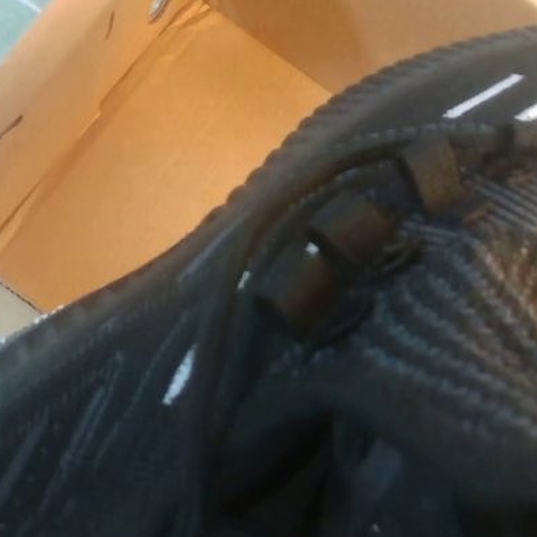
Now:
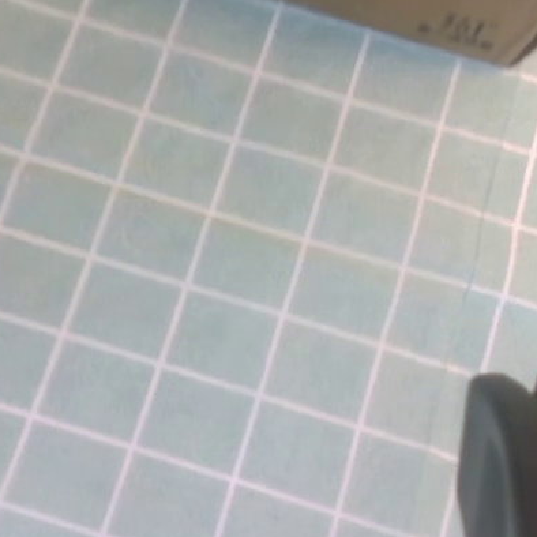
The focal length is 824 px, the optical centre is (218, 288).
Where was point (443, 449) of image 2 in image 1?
out of view
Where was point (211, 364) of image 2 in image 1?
out of view
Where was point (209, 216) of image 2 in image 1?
out of view
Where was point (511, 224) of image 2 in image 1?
out of view
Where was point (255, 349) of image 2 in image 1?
out of view
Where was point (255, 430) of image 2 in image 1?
out of view
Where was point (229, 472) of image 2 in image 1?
out of view
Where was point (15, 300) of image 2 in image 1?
out of view
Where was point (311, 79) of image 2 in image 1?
out of view
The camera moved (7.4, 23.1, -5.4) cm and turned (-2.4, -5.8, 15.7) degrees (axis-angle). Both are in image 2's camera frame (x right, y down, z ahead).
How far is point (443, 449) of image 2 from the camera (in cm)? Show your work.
Match in image 1: out of view, so can't triangulate
Depth ≈ 38.1 cm
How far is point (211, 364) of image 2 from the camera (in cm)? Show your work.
Match in image 1: out of view, so can't triangulate
Depth ≈ 38.8 cm
